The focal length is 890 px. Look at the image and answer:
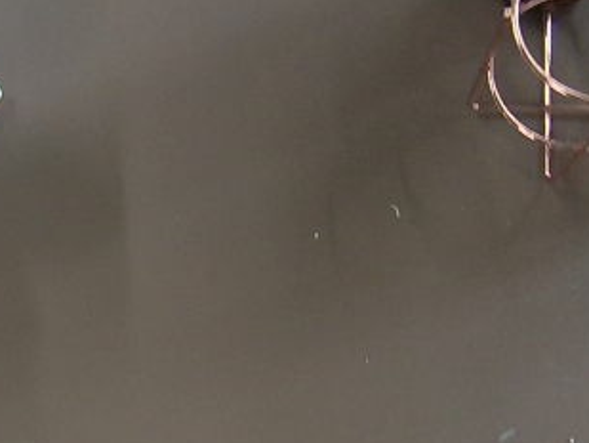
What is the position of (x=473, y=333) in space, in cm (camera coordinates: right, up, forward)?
(9.6, -6.1, 48.6)

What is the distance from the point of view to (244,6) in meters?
0.538

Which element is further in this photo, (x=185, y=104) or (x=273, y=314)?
(x=185, y=104)

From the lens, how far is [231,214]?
506 mm

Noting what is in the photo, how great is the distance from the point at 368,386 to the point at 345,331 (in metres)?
0.032

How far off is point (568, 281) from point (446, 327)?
0.229 ft

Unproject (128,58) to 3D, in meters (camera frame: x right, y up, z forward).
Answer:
(-0.099, 0.097, 0.532)

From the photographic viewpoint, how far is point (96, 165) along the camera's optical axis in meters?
0.515

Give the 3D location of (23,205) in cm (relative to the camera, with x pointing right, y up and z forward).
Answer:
(-15.8, 1.0, 51.1)

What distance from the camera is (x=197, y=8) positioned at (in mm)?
538

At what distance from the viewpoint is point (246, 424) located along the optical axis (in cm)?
47.6

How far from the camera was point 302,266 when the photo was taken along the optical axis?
497mm

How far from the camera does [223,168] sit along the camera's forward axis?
51.3cm

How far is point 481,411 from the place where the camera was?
476 mm

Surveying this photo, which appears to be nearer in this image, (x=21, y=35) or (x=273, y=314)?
(x=273, y=314)

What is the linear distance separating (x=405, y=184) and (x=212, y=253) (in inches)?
4.52

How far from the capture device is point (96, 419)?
47.9 cm

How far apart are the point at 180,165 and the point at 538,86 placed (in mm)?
207

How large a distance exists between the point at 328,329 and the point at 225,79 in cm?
15.9

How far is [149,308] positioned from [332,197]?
121 millimetres

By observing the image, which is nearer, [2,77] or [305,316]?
[305,316]
